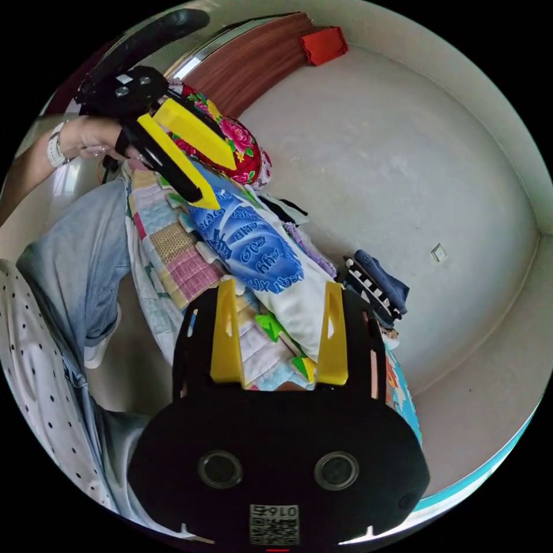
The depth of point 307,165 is 1283 mm.
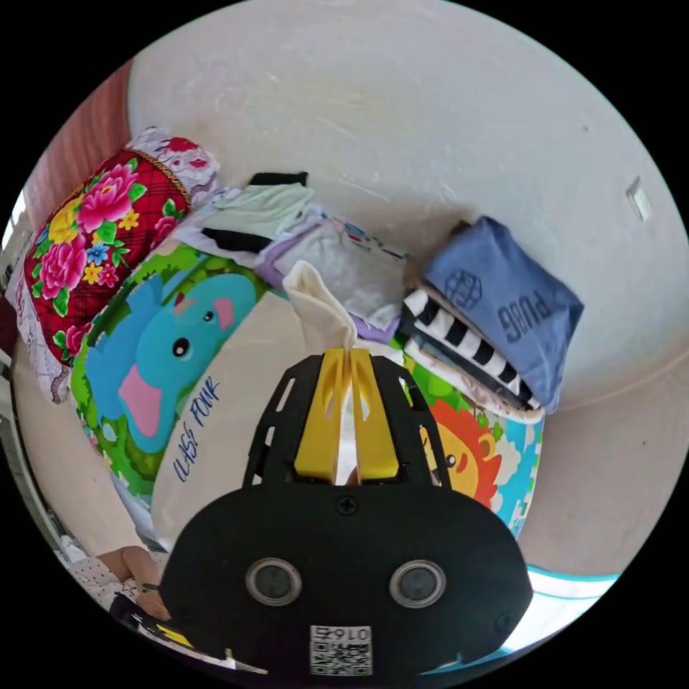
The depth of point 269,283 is 558 mm.
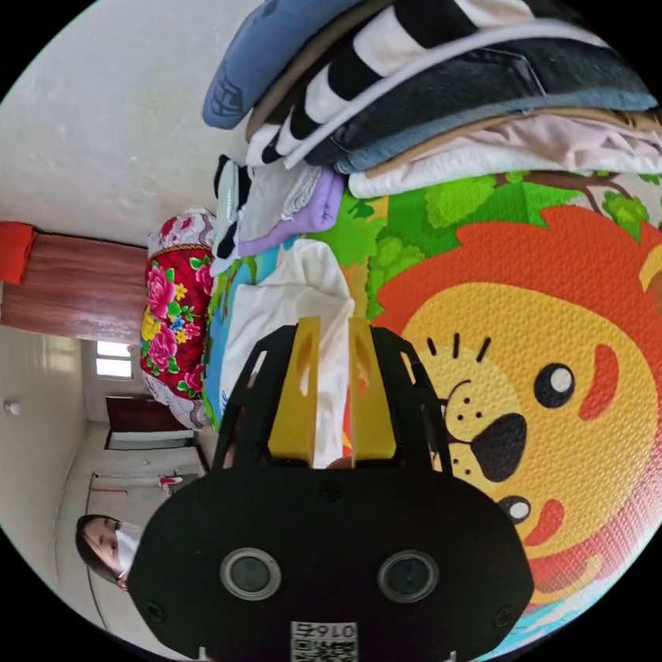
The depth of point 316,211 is 337 mm.
